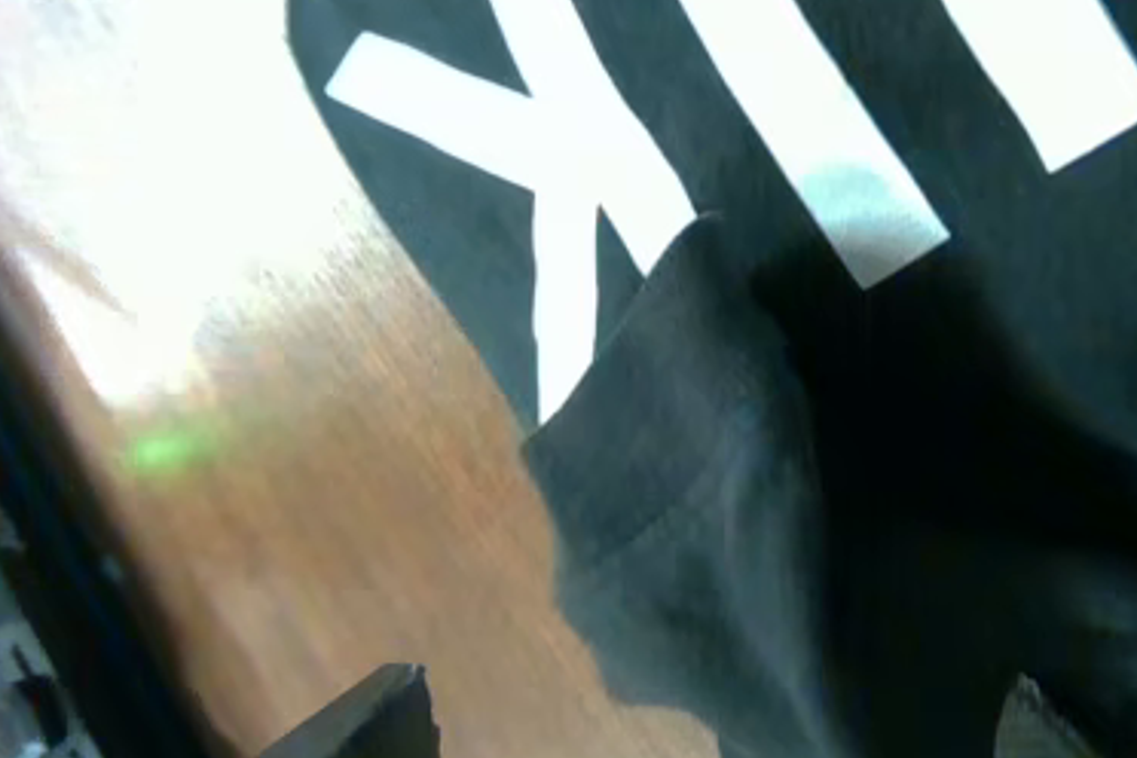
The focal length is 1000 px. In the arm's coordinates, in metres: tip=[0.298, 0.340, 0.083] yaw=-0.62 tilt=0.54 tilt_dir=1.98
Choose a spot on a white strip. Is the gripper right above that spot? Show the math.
White strip: pixel (1046, 65)
Going straight down, the gripper lands at: (961, 472)
Offset right in the image ≈ 0.021 m
Offset up in the image ≈ 0.063 m
Image right, in the arm's axes = (cos(yaw), sin(yaw)) = (cos(-0.62), sin(-0.62)) = (0.814, -0.581)
Image up, in the arm's axes = (-sin(yaw), cos(yaw)) = (0.581, 0.814)
Move = offset right × image right + offset up × image up = 0.021 × (0.814, -0.581) + 0.063 × (0.581, 0.814) = (0.054, 0.039) m
Target = tip + move = (0.298, 0.340) + (0.054, 0.039) = (0.352, 0.379) m
Distance to move = √(0.054² + 0.039²) = 0.067 m
Lined up (within 0.02 m)? 0.067 ≥ 0.02, so no
